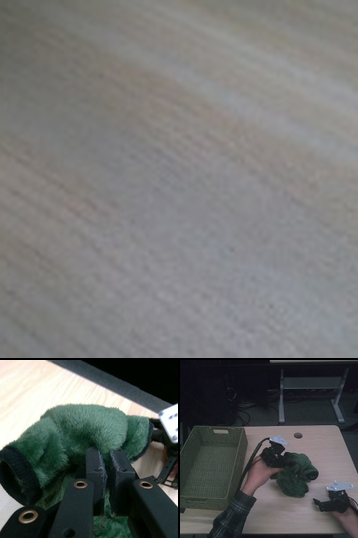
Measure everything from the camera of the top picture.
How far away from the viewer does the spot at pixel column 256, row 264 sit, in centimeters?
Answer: 11.2 cm, roughly.
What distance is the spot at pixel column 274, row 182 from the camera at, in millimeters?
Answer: Approximately 119 mm.
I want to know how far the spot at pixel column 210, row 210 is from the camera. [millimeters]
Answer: Around 116 mm.
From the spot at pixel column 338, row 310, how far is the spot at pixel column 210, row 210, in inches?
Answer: Looks like 0.9 in.
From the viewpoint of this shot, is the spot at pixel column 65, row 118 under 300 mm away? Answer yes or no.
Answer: yes
